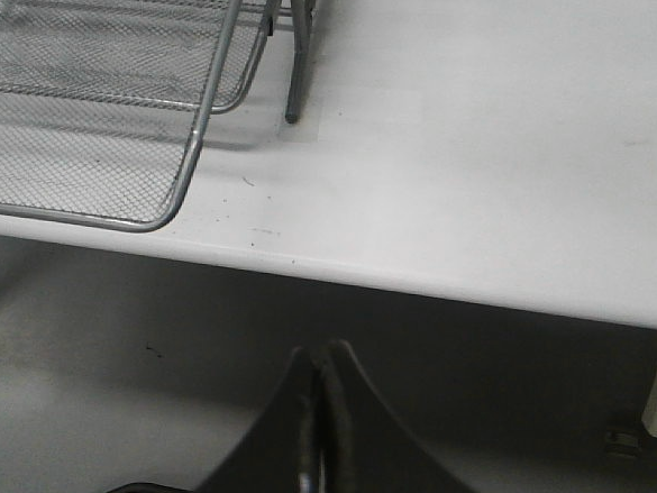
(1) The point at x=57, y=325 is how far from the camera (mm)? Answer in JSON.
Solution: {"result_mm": 1159}
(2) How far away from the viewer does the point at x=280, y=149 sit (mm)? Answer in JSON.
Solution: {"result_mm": 409}
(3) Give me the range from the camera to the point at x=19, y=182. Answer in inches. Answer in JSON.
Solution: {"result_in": 16.3}
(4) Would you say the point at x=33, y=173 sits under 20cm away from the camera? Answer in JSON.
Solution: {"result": false}
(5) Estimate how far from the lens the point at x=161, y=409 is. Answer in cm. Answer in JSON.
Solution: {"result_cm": 107.2}
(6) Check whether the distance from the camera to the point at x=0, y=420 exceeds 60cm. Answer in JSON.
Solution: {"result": true}
